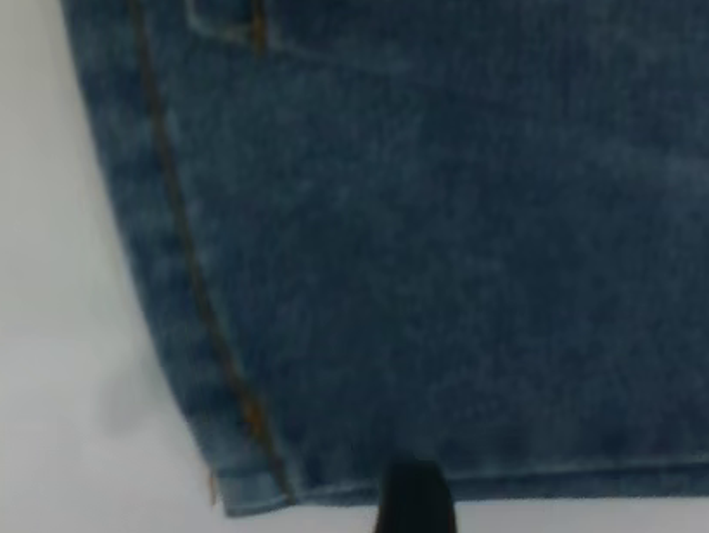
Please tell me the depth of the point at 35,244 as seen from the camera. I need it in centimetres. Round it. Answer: Around 25 cm.
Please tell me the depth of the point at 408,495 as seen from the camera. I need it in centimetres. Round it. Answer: Around 11 cm.
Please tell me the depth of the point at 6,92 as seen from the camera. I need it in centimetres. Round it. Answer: Around 24 cm.
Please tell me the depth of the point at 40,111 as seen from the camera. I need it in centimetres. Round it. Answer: Around 24 cm.
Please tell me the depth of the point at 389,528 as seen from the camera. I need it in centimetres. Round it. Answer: Around 11 cm.
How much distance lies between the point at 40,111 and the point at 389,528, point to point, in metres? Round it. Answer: I get 0.17 m.
